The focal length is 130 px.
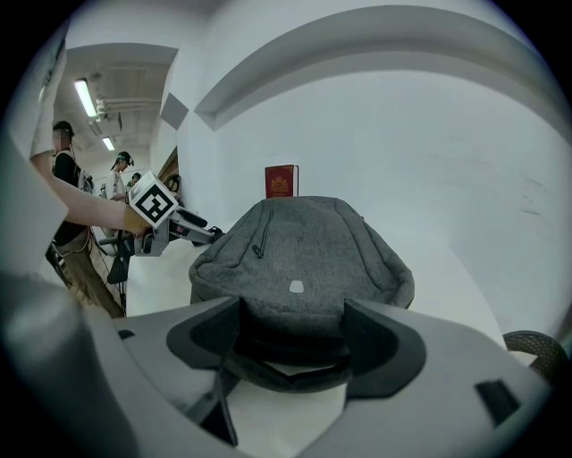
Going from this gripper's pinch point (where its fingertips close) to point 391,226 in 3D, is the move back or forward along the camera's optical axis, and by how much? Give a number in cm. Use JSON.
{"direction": "forward", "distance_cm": 28.3}

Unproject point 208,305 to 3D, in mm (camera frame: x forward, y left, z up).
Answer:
(65, 46, -43)

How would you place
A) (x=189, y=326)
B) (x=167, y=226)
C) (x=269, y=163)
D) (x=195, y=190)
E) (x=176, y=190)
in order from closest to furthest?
1. (x=189, y=326)
2. (x=167, y=226)
3. (x=269, y=163)
4. (x=195, y=190)
5. (x=176, y=190)

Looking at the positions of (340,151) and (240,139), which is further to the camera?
(240,139)

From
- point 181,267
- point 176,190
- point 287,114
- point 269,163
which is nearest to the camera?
point 181,267

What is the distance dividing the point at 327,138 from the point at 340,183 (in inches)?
6.87

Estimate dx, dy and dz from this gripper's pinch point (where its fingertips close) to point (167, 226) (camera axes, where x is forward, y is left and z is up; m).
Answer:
(0.100, 0.222, 0.061)

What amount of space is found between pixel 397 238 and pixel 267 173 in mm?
578

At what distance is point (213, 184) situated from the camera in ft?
2.917

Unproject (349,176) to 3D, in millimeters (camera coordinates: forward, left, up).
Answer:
(425, -211, 188)

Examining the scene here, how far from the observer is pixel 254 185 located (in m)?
0.700

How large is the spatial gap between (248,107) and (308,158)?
0.475 metres

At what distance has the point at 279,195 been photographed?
57.6cm

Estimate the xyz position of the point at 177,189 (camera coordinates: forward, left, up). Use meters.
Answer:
(1.003, 1.014, 0.384)

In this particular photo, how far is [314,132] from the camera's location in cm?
43.7

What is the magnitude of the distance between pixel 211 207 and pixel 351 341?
1083 mm

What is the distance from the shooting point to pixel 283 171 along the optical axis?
1.721ft

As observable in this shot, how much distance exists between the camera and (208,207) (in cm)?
91.3

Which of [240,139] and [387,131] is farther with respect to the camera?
[240,139]

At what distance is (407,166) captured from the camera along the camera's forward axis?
307 millimetres

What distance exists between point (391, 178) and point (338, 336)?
461 mm

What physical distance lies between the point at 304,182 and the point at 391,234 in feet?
1.260

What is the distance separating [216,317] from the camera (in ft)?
0.197

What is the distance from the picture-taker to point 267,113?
509 millimetres

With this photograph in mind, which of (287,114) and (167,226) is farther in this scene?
(287,114)

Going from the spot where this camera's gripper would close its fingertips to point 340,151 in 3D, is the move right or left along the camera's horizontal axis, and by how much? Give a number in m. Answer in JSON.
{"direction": "right", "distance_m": 0.188}

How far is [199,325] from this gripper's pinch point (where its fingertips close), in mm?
68
